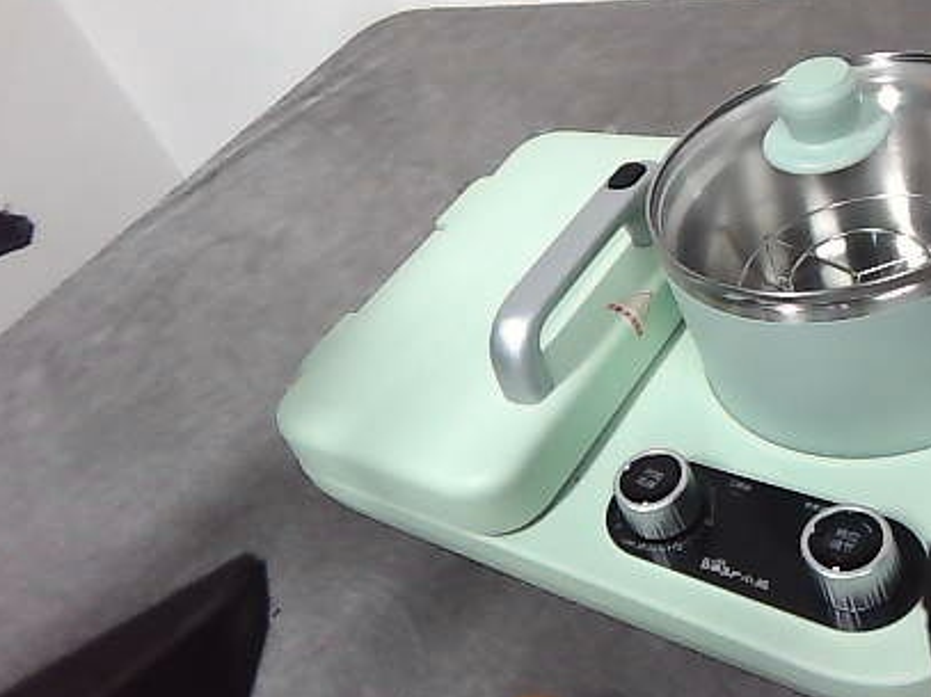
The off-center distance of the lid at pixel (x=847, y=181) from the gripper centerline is 10 cm to the right.
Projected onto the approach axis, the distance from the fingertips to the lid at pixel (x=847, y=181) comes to 29 cm.
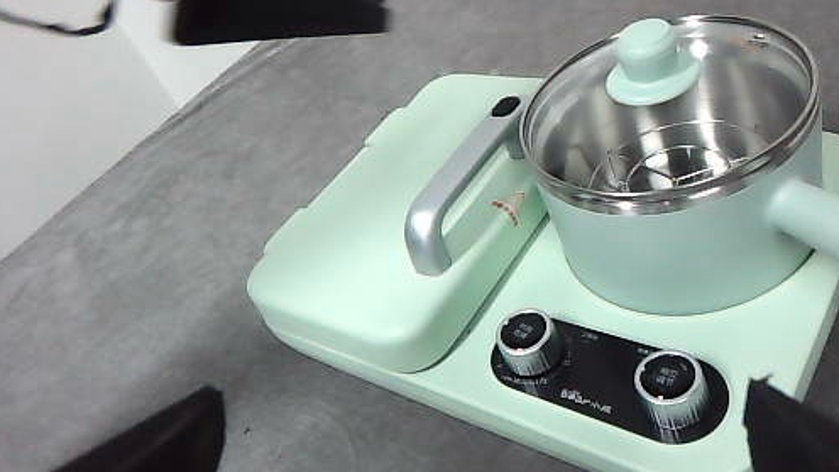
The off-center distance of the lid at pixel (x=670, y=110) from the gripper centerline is 10 cm to the right.
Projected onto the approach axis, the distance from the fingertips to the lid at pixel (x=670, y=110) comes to 30 cm.
